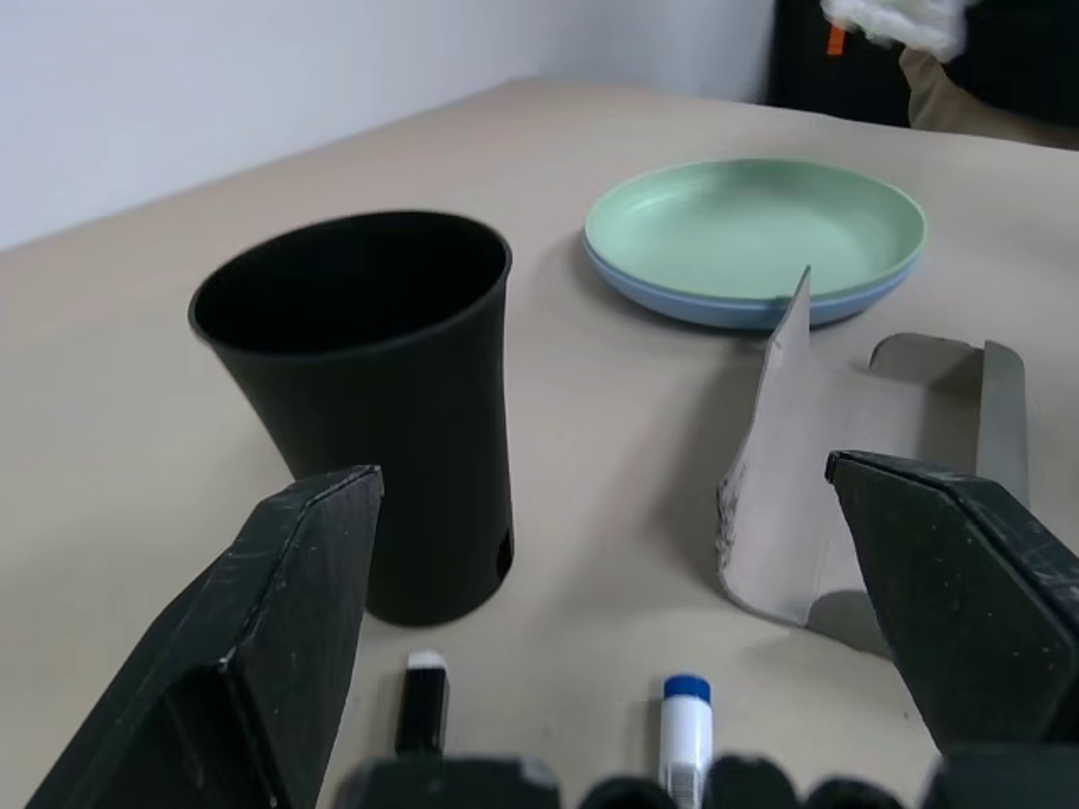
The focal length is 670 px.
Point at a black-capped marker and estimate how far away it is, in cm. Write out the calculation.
Location: (422, 700)
Endpoints: (402, 701), (447, 705)
Apparent size = √((447 - 402)² + (705 - 701)²) = 45 px
Physical size ≈ 1.2 cm
Depth = focal length · physical size / apparent size = 670 · 1.2 / 45 = 17.9 cm
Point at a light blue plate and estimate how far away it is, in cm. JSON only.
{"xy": [675, 300], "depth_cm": 32.7}
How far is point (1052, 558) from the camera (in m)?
0.07
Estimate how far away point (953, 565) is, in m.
0.07
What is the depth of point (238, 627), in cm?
6.0
